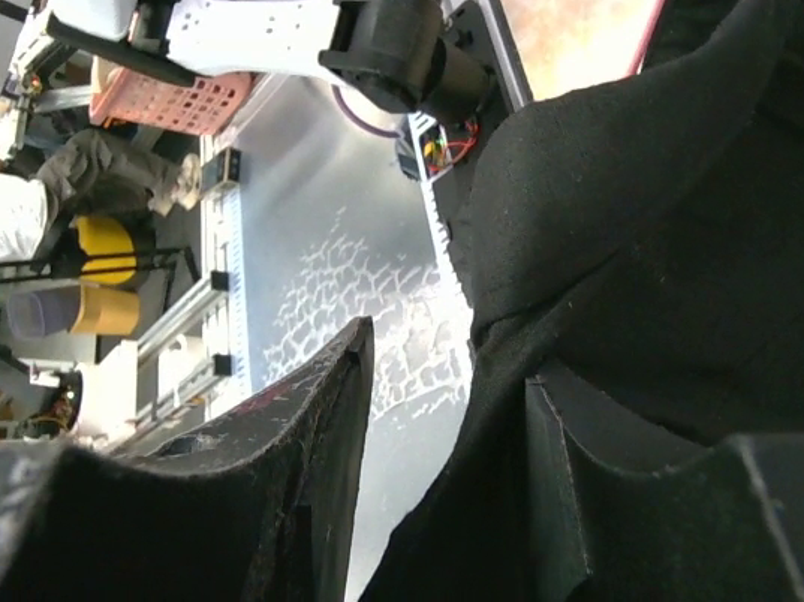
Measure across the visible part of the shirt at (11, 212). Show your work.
Actual size: about 35.8 cm
Endpoints: (11, 175), (11, 259)
Apparent size = 259 - 175 = 84 px
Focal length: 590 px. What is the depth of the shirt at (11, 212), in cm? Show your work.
Depth = focal length * actual size / apparent size = 590 * 35.8 / 84 = 251.5 cm
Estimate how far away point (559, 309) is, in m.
0.111
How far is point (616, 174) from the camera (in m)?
0.106
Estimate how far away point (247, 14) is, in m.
0.473
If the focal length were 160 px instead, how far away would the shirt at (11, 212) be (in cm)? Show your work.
Depth = focal length * actual size / apparent size = 160 * 35.8 / 84 = 68.2 cm
